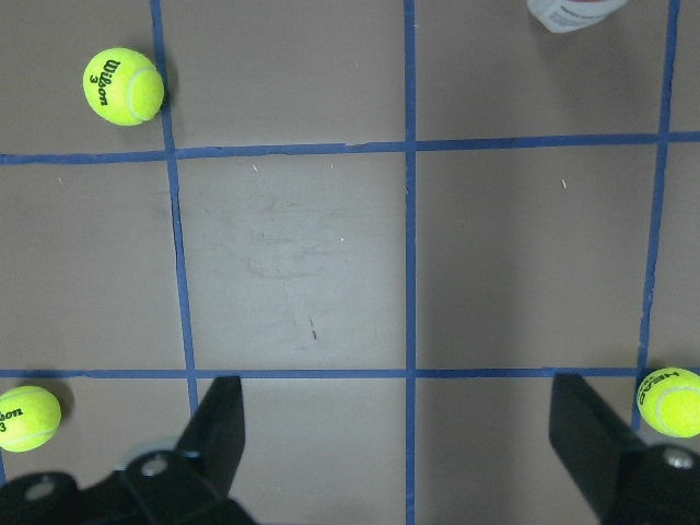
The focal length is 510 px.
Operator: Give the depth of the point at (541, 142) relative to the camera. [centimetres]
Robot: 48.9 centimetres.
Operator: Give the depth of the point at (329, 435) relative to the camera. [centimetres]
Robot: 56.4 centimetres.
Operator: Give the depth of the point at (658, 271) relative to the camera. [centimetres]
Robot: 50.9 centimetres.
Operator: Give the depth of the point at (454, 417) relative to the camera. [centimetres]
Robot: 55.1 centimetres.
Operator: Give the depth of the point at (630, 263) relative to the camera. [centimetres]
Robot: 50.8 centimetres.
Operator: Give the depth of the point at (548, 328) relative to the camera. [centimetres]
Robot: 52.6 centimetres.
